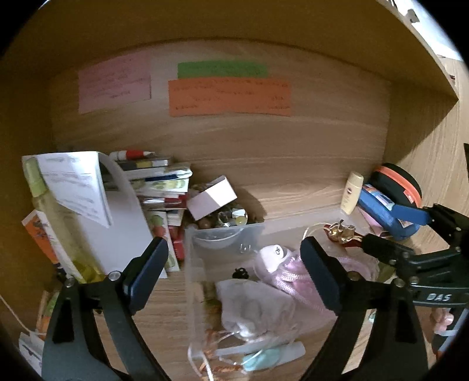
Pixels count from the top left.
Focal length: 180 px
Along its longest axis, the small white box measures 0.07 m.
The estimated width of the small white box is 0.04 m.
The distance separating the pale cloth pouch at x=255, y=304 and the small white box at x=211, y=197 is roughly 0.16 m.
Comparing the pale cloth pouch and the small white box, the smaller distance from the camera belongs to the pale cloth pouch.
